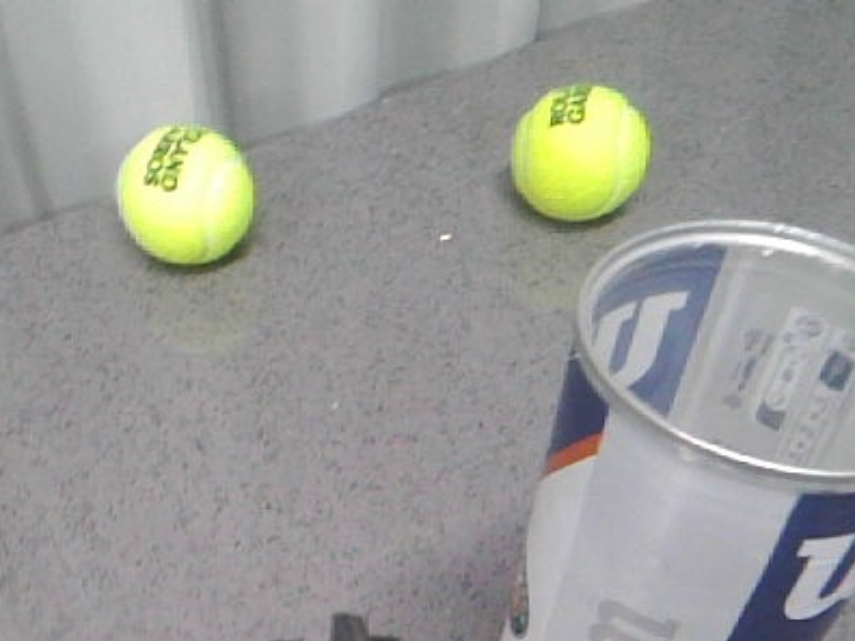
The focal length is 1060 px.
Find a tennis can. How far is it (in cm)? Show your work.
Position in the image: (767, 393)
Opposite edges: (553, 433), (833, 620)
Size in the image = √((833 - 553)² + (620 - 433)²) = 337 px
True size ≈ 7.0 cm
Depth = focal length · true size / size in the image = 1060 · 7.0 / 337 = 22.0 cm
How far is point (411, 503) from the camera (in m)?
0.442
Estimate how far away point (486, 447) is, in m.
0.460
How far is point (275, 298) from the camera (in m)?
0.525
